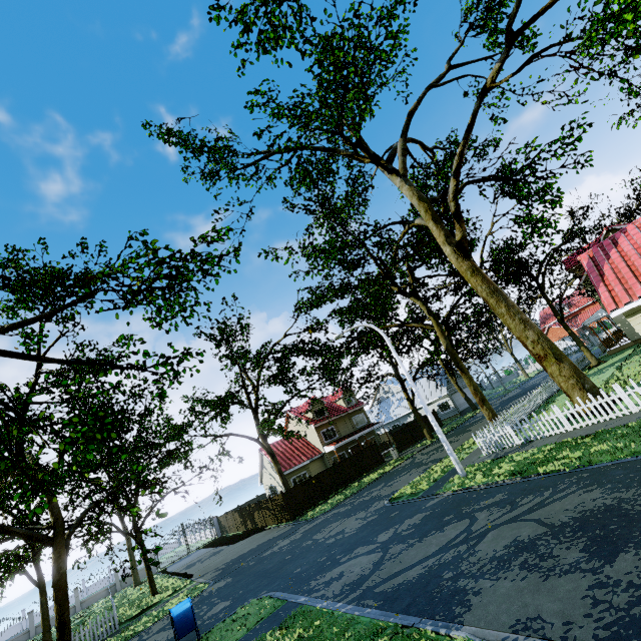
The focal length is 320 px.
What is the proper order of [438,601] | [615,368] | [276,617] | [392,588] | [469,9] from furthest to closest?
[469,9] → [615,368] → [276,617] → [392,588] → [438,601]

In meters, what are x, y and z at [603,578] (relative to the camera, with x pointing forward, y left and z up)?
(5.25, -4.64, -4.23)

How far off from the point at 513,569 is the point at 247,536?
2864 centimetres

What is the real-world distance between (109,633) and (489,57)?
142 feet

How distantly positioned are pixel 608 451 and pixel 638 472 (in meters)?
1.97

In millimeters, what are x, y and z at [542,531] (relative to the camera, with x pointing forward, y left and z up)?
(7395, -5118, -4864)

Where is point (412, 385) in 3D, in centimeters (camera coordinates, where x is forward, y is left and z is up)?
(1572, -449, -317)

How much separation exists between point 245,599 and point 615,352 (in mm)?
34200

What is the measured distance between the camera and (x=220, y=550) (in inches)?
1130

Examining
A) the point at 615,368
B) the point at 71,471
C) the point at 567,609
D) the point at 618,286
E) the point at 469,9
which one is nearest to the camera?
the point at 567,609

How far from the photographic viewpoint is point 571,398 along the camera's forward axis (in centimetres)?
1435

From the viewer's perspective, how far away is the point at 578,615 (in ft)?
15.8

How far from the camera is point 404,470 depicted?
2366cm

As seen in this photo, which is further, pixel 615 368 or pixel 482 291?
pixel 615 368

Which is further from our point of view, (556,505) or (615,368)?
(615,368)

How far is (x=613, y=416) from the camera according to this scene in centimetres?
1214

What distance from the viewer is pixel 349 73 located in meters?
17.3

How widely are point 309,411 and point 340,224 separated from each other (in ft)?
70.1

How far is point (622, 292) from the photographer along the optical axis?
1462 cm

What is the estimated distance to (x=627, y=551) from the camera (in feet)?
18.3

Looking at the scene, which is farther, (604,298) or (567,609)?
(604,298)

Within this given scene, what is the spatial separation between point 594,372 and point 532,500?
2065 centimetres

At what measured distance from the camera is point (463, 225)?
17.3 metres
